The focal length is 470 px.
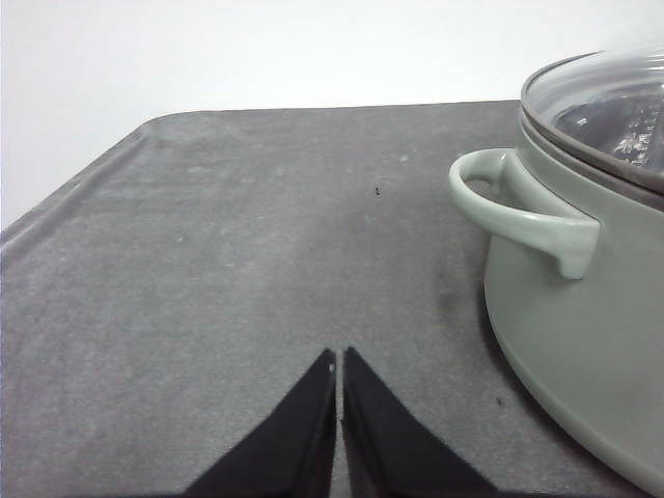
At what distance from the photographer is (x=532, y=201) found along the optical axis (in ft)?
0.63

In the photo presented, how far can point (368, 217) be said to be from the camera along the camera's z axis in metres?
0.43

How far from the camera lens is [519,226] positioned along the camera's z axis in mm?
172

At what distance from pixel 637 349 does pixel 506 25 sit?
0.61 meters

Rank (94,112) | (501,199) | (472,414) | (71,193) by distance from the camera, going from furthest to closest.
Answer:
(94,112) > (71,193) > (472,414) > (501,199)

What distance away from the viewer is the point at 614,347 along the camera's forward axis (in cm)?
17.5

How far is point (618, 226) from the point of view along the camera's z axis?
159mm

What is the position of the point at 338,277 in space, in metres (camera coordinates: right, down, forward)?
(-0.005, 0.022, 0.359)

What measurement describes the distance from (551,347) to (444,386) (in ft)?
0.26

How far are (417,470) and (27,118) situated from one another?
872 millimetres

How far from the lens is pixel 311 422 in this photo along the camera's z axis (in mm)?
88

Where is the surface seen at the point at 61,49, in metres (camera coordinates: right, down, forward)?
(-0.416, -0.292, 0.694)

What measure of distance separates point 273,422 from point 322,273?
276 mm

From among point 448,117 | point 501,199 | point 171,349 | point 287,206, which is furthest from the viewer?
point 448,117

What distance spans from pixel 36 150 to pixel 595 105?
2.659 feet

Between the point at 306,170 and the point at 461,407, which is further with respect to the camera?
the point at 306,170

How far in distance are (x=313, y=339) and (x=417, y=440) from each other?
8.91 inches

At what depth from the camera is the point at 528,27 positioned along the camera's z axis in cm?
65.4

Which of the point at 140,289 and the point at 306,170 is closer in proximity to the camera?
the point at 140,289

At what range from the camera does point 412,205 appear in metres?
0.45

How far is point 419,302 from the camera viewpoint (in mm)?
328

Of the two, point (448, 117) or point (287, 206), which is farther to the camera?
point (448, 117)

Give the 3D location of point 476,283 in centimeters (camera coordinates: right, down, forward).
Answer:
(9.6, 2.6, 34.4)
